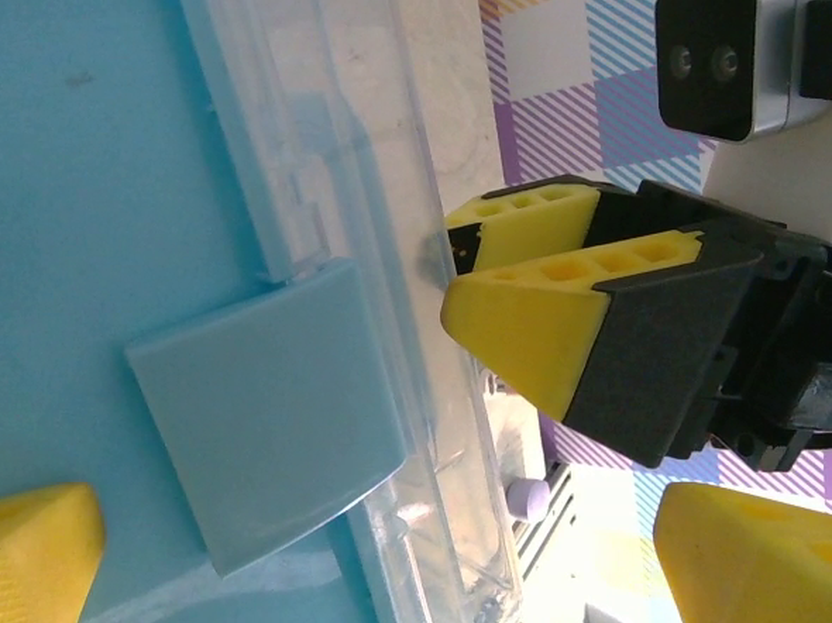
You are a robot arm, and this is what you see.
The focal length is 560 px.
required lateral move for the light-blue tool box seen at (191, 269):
Left.
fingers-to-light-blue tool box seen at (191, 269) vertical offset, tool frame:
Up: 3.3 cm.
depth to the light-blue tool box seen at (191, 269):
10.3 cm.
